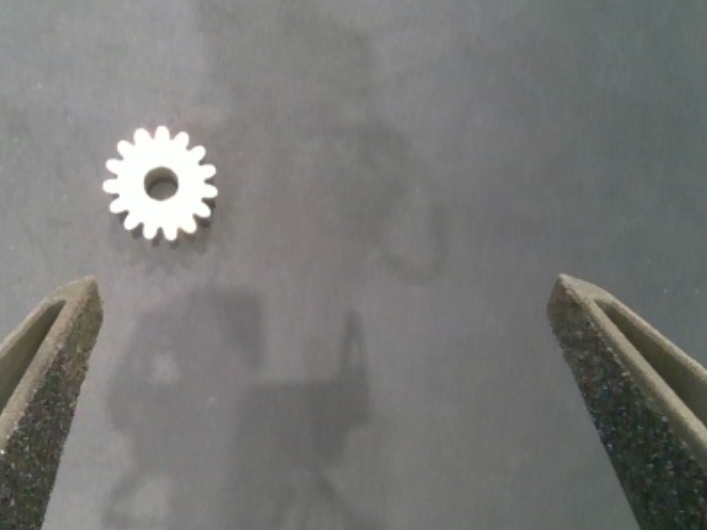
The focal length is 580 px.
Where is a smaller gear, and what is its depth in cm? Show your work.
Pixel: (162, 189)
Edge pixels: (120, 143), (195, 218)
Apparent size = sqrt((195 - 120)**2 + (218 - 143)**2) = 106 px
Real size ~ 4.7 cm
Distance = focal length * real size / apparent size = 580 * 4.7 / 106 = 25.7 cm
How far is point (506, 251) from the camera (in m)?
0.32
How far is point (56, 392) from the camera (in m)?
0.10
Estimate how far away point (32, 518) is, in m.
0.09
